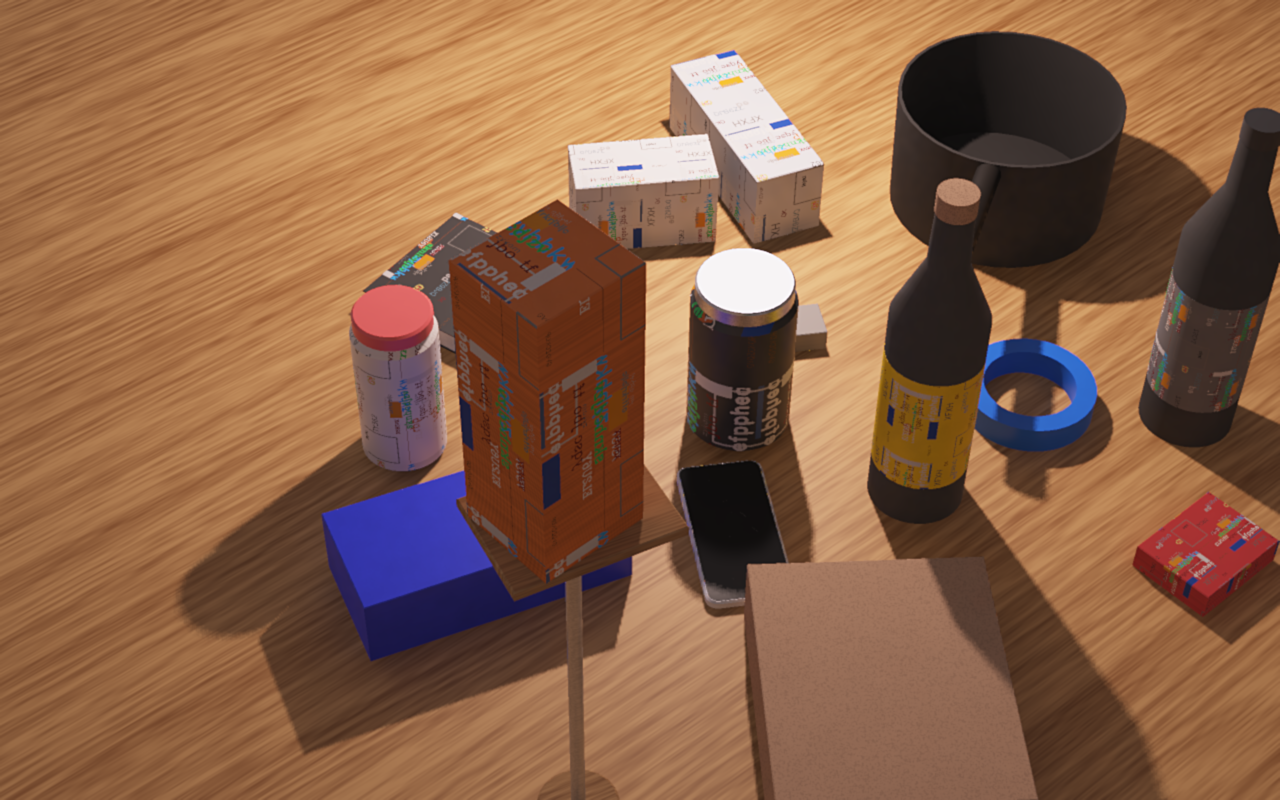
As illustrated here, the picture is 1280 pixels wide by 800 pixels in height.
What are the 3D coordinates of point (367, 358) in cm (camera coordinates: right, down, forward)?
(-20.6, -3.1, 157.2)

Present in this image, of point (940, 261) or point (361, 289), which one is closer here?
point (940, 261)

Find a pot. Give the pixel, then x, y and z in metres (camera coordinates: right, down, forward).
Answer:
(1012, 124), at (0.352, -0.260, 1.963)

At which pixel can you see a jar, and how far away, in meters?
(398, 377), 1.579 meters

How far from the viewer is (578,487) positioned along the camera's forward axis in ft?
3.77

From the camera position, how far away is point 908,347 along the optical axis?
1.50m

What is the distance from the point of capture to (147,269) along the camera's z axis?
1.83m

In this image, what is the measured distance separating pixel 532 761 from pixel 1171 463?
582mm

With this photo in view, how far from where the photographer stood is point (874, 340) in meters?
1.77

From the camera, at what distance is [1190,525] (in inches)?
62.76

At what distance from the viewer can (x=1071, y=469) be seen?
1.67 metres

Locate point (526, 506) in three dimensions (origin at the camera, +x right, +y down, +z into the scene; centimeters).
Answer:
(-6.3, 5.9, 115.0)

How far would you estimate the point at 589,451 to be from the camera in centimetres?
113.7

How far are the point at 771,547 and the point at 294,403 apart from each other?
0.42 meters

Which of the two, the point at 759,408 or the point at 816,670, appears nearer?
the point at 816,670

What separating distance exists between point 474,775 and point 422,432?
30.0 centimetres

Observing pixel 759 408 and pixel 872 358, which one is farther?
pixel 872 358

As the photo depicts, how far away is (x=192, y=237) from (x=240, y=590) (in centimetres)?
42.2

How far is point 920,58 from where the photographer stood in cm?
187.6
